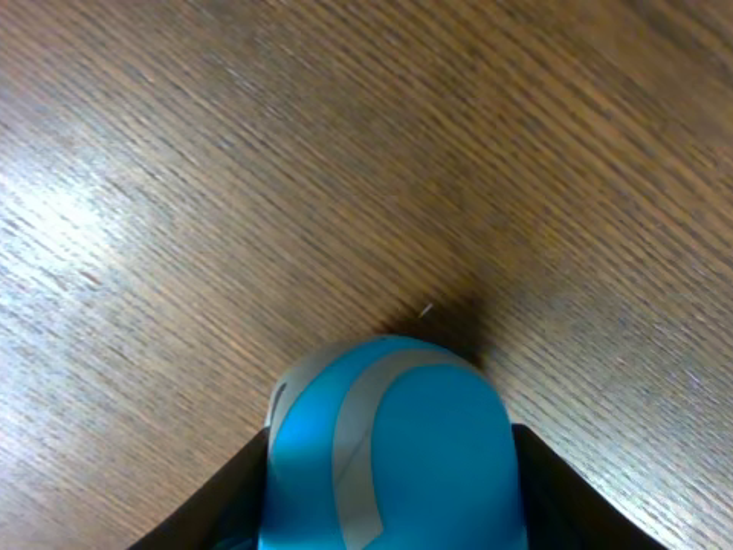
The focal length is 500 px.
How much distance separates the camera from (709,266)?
0.306ft

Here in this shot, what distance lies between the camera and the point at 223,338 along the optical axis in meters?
0.124

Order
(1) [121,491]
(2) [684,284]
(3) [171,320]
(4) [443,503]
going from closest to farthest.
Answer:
(4) [443,503] → (2) [684,284] → (3) [171,320] → (1) [121,491]

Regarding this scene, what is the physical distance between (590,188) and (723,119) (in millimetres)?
26

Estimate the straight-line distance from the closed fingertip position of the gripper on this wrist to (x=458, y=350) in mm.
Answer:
28

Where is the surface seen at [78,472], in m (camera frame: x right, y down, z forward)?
(-0.084, 0.058, 0.150)

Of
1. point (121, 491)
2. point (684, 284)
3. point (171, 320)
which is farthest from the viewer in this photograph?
point (121, 491)

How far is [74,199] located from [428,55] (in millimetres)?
89

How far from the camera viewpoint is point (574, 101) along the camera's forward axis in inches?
3.56

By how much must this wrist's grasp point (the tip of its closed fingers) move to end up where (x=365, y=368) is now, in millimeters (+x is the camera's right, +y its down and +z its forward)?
(-6, -19, -13)

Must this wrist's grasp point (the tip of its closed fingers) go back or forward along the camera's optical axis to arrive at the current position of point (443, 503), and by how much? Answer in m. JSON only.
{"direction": "back", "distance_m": 0.025}

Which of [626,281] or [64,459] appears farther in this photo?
[64,459]

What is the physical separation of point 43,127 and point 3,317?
0.054 metres

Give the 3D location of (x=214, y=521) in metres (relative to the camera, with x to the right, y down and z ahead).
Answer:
(-0.019, 0.030, 0.062)

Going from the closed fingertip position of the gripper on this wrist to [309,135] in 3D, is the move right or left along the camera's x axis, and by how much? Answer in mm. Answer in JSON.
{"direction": "left", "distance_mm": 18}

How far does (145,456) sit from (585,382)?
11.8 cm

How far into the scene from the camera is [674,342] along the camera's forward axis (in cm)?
9.9

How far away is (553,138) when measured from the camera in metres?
0.093

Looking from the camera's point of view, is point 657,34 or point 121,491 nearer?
point 657,34

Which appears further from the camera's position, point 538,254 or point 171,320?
point 171,320

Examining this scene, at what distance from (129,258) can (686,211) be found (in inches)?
4.87

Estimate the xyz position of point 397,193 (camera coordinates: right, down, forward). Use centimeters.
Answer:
(0.7, -1.7, 10.4)

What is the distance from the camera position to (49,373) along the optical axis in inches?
5.53

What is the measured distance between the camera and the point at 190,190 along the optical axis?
115 millimetres

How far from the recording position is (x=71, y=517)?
157 millimetres

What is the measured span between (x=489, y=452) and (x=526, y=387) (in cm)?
3.9

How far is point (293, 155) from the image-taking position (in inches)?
4.20
